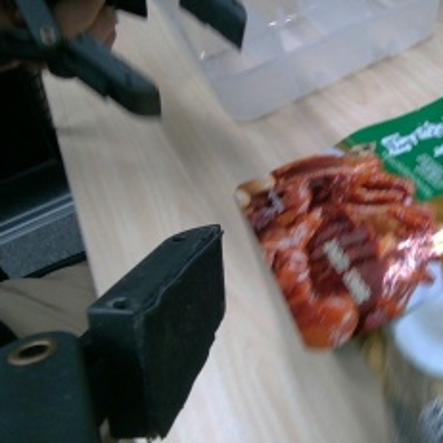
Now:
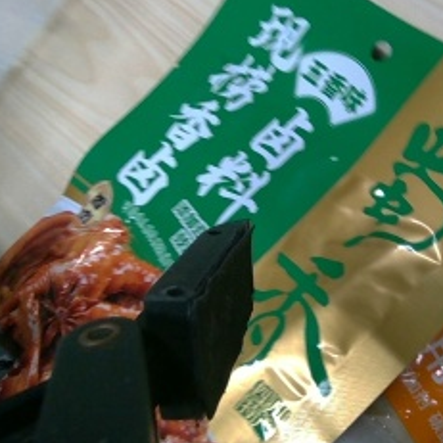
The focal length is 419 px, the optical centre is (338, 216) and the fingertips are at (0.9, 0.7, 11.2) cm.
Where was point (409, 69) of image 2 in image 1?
out of view
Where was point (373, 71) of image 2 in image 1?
out of view
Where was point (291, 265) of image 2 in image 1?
out of view
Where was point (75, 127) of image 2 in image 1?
[348, 120]
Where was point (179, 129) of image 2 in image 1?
[422, 130]
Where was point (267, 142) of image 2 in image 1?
out of view
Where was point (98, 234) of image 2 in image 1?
[363, 161]
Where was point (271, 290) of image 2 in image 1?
out of view
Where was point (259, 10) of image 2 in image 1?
out of view
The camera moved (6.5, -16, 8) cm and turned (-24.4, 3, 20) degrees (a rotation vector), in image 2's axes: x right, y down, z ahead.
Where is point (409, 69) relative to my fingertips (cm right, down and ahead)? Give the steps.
Match in image 1: out of view, so can't triangulate
Estimated depth ≈ 14.5 cm
Right of the camera = (x - centre x) × depth / focal length = (409 - 338) × 14.5 / 419 = 2.5 cm
Down from the camera = (y - centre y) × depth / focal length = (69 - 216) × 14.5 / 419 = -5.1 cm
Offset = (right, down, depth) - fingertips = (2.5, -5.1, 14.5) - (0.9, 0.7, 11.2) = (1.6, -5.8, 3.3) cm
Would the fingertips close on that exact spot? no
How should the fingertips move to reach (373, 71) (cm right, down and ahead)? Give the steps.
Match in image 1: out of view, so can't triangulate
Estimated depth ≈ 15.0 cm
Right of the camera = (x - centre x) × depth / focal length = (373 - 338) × 15.0 / 419 = 1.3 cm
Down from the camera = (y - centre y) × depth / focal length = (71 - 216) × 15.0 / 419 = -5.2 cm
Offset = (right, down, depth) - fingertips = (1.3, -5.2, 15.0) - (0.9, 0.7, 11.2) = (0.4, -5.9, 3.8) cm
Would the fingertips close on that exact spot? no
